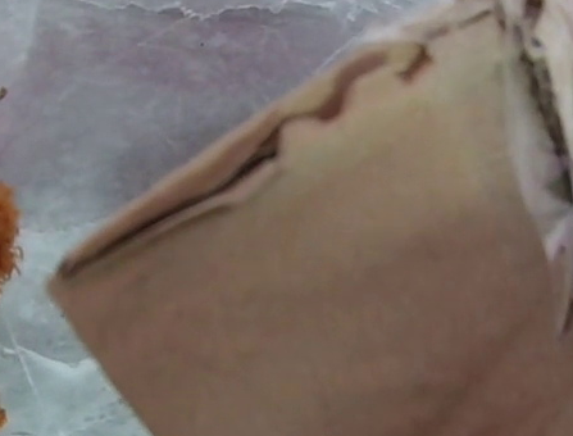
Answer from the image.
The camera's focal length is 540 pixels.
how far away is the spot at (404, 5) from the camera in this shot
About 25.7 centimeters.
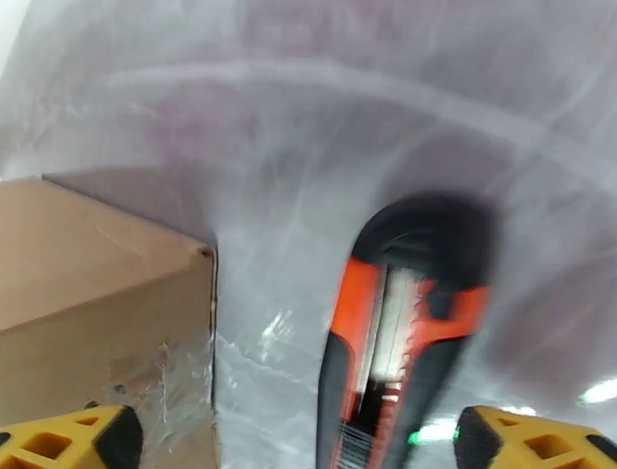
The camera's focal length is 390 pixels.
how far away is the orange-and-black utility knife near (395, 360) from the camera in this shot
About 10.3 centimeters.
